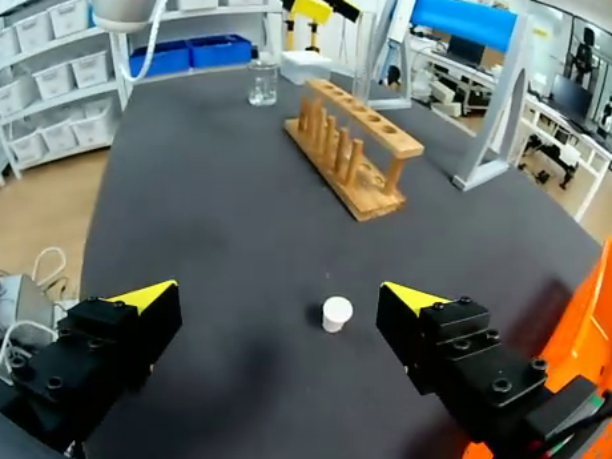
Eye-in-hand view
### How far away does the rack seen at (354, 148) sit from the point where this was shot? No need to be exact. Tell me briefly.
Looks like 29 centimetres.

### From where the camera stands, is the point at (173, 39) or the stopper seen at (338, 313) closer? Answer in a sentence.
That would be the stopper seen at (338, 313).

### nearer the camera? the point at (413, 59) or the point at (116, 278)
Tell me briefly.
The point at (116, 278), it seems.

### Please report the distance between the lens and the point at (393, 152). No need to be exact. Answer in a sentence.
The point at (393, 152) sits about 26 centimetres away.

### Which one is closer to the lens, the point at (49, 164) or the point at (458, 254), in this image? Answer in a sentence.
The closer one is the point at (458, 254).

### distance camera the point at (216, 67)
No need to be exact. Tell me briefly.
158 centimetres or so.

